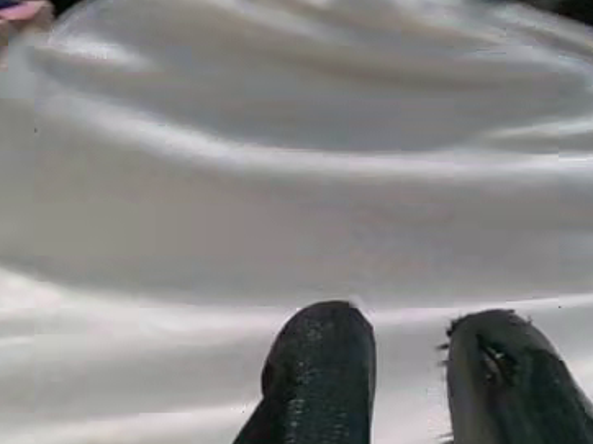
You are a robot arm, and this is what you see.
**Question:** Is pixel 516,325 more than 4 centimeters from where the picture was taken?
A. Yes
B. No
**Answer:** A

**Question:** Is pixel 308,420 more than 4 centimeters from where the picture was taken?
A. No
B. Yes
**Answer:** B

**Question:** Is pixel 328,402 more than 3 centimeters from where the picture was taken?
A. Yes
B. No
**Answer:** A

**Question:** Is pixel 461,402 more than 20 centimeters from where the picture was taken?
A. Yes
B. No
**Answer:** B

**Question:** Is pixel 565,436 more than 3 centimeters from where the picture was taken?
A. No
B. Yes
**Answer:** B

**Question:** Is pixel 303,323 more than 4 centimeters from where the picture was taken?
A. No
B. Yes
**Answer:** B

